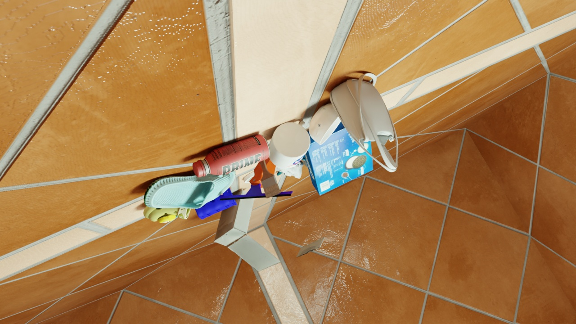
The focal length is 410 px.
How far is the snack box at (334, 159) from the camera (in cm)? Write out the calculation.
Edges: (312, 183), (369, 154)
Actual size ≈ 19.2 cm
Apparent size = √((369 - 312)² + (183 - 154)²) = 64 px
Depth = focal length · actual size / apparent size = 410 · 19.2 / 64 = 123.0 cm
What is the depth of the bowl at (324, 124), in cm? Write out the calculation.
Edges: (335, 110), (311, 137)
Actual size ≈ 9.0 cm
Apparent size = √((335 - 311)² + (137 - 110)²) = 36 px
Depth = focal length · actual size / apparent size = 410 · 9.0 / 36 = 102.5 cm
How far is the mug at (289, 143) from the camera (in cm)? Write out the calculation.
Edges: (287, 122), (287, 168)
Actual size ≈ 11.6 cm
Apparent size = 168 - 122 = 46 px
Depth = focal length · actual size / apparent size = 410 · 11.6 / 46 = 103.4 cm
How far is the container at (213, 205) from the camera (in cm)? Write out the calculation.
Edges: (196, 212), (232, 194)
Actual size ≈ 12.0 cm
Apparent size = √((232 - 196)² + (212 - 194)²) = 40 px
Depth = focal length · actual size / apparent size = 410 · 12.0 / 40 = 123.0 cm
